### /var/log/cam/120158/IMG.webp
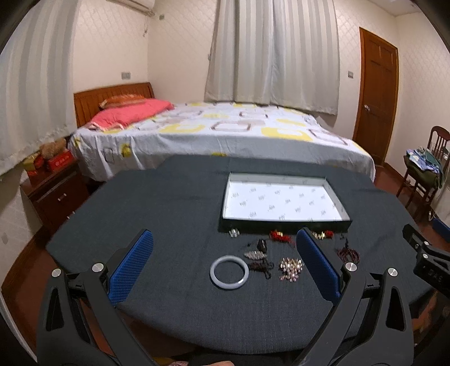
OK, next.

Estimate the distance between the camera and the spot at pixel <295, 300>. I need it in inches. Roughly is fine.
9 in
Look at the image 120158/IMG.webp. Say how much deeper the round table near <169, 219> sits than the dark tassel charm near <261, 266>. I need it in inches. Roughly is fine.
4 in
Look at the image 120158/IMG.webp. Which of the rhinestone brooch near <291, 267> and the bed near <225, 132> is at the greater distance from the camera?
the bed
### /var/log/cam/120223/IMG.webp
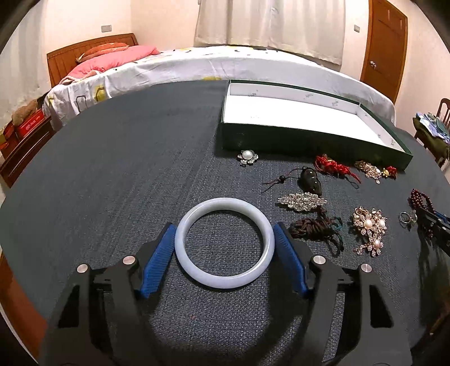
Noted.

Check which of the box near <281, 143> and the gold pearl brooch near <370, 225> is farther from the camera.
the box
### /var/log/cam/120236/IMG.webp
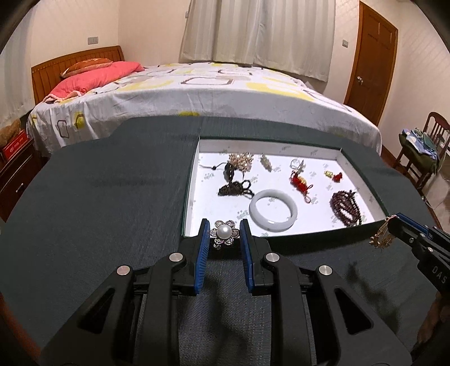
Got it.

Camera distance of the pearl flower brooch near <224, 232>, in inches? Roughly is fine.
5 in
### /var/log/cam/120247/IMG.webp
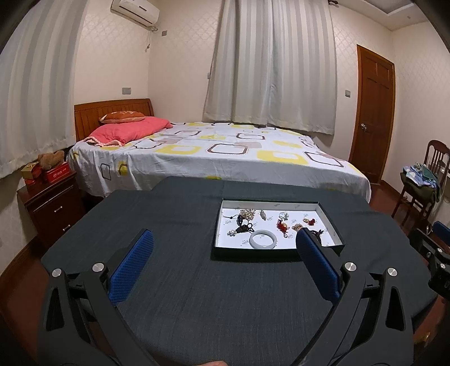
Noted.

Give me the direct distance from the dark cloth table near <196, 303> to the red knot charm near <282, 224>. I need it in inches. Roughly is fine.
13 in
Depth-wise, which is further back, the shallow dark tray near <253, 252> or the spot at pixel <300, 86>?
the spot at pixel <300, 86>
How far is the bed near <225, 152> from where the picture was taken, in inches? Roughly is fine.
36 in
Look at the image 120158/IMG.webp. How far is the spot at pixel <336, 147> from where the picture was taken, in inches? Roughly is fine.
28 in
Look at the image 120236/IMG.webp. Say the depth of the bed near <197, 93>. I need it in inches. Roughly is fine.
21 in
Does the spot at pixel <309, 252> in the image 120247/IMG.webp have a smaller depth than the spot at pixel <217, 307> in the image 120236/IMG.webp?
yep
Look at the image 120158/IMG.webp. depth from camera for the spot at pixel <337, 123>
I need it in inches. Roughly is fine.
74 in
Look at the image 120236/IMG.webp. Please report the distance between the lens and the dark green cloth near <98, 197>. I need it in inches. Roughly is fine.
9 in
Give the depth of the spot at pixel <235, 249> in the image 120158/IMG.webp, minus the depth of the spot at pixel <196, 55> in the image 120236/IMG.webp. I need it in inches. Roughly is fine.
-46 in
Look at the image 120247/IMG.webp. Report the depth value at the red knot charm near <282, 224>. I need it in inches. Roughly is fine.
18 in
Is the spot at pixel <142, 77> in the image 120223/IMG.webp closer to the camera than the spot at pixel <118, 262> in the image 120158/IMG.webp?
nope
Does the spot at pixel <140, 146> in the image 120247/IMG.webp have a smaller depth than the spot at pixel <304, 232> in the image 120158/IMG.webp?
nope
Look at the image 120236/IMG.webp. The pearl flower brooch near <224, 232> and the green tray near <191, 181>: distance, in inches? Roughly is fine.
5 in
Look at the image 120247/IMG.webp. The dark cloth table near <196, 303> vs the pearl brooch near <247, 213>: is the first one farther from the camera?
nope
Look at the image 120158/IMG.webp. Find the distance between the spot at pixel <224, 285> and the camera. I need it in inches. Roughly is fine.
10 in
